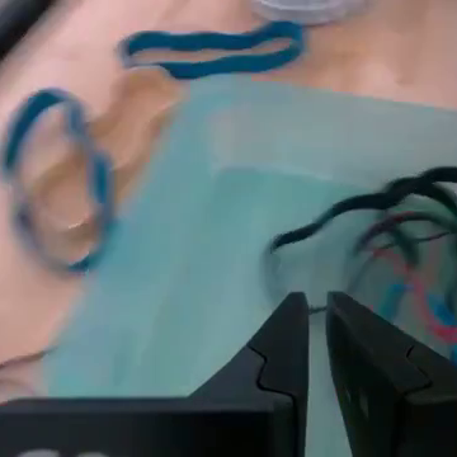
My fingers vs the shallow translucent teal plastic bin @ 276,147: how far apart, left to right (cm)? 1.0 cm left
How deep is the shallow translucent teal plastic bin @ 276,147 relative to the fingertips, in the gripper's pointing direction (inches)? 6.9 in
